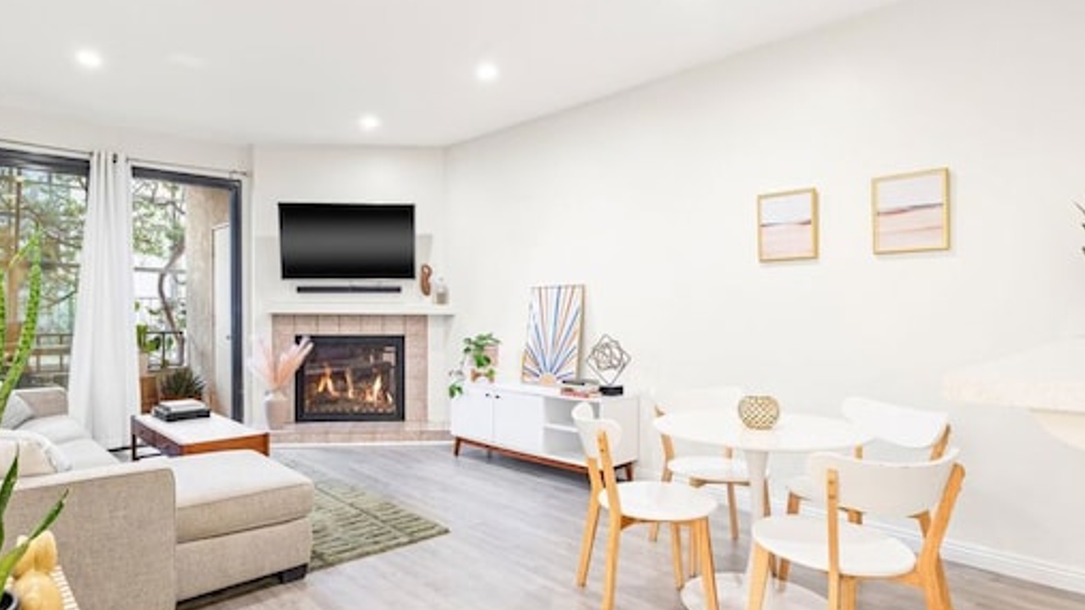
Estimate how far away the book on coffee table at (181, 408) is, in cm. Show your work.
Edges: (152, 412), (209, 407)
Physical span ≈ 36.8 cm
Span in the image = √((209 − 152)² + (412 − 407)²) = 57 px
Focal length ≈ 650 px
Distance from the camera = focal length × physical span ÷ span in the image = 650 × 36.8 ÷ 57 = 419.6 cm
